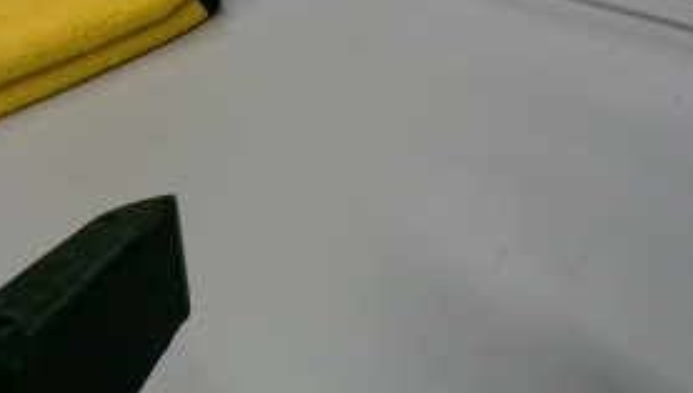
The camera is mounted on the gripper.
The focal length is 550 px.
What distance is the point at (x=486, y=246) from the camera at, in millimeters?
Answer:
154 mm, roughly.
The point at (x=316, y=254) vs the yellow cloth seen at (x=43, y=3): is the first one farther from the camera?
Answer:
No
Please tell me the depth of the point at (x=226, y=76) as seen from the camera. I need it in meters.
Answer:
Roughly 0.238 m from the viewpoint.
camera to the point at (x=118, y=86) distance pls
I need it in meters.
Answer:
0.255 m, roughly.
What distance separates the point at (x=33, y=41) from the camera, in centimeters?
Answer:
About 25.8 cm.
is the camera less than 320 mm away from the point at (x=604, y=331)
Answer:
Yes
